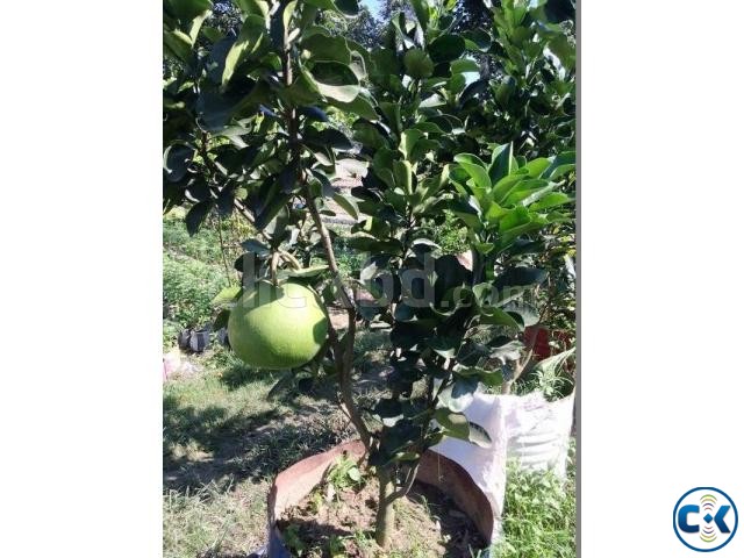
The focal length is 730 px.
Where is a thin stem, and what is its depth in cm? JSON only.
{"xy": [330, 255], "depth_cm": 128.3}
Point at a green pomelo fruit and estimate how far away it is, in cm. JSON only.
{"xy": [278, 326], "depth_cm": 110.2}
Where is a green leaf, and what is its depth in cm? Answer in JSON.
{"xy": [244, 45], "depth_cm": 95.4}
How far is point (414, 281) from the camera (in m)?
1.246
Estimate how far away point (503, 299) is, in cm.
118.1
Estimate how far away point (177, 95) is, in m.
1.092
